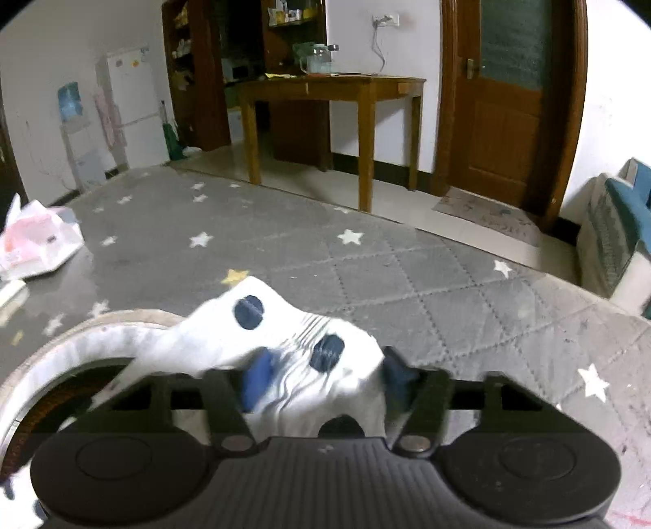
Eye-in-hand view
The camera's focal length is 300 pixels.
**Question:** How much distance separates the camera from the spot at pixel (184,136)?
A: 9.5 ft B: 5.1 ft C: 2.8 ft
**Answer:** A: 9.5 ft

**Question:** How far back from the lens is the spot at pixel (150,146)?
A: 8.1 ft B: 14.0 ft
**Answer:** A: 8.1 ft

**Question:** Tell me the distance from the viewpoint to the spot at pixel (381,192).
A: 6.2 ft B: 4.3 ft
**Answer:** A: 6.2 ft

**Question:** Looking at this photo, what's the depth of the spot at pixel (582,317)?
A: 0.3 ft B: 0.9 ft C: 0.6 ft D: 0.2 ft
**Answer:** C: 0.6 ft

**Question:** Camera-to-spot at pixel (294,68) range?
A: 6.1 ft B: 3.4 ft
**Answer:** A: 6.1 ft

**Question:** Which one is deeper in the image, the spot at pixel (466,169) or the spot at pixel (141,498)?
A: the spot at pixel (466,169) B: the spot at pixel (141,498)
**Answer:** A: the spot at pixel (466,169)

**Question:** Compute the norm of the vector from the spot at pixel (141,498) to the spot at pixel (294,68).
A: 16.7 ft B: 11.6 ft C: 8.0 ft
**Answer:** C: 8.0 ft

